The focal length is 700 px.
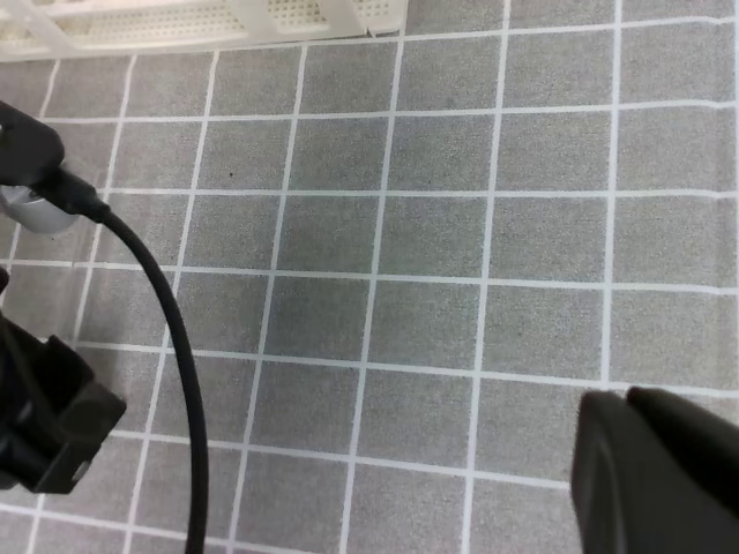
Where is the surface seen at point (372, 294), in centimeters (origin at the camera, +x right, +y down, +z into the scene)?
(0.7, -0.1, 30.5)

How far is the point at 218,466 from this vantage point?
0.304 m

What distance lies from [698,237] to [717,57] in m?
0.078

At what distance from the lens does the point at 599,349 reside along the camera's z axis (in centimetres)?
27.3

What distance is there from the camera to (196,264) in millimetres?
333

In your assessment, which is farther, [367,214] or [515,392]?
[367,214]

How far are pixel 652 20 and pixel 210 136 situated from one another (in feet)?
0.679

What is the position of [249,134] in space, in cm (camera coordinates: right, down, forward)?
(-5.2, -7.9, 34.2)

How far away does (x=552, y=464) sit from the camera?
10.54 inches

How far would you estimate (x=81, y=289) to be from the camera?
346 millimetres

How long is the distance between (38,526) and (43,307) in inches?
4.08

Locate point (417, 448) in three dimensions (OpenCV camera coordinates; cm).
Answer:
(2.4, 6.1, 28.3)

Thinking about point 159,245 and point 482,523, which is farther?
point 159,245

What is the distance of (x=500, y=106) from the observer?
12.17 inches

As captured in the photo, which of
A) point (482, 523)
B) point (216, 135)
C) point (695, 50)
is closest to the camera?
point (482, 523)

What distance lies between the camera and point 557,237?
28.8 cm

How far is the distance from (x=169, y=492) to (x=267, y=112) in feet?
0.598

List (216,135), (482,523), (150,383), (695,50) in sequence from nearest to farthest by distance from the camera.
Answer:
(482,523) < (695,50) < (150,383) < (216,135)

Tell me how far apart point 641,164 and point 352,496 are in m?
0.178

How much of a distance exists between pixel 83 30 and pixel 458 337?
0.846 ft

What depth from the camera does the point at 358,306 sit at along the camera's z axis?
0.305 meters

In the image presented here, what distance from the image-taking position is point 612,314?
274mm

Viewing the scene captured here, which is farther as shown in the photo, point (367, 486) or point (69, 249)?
point (69, 249)
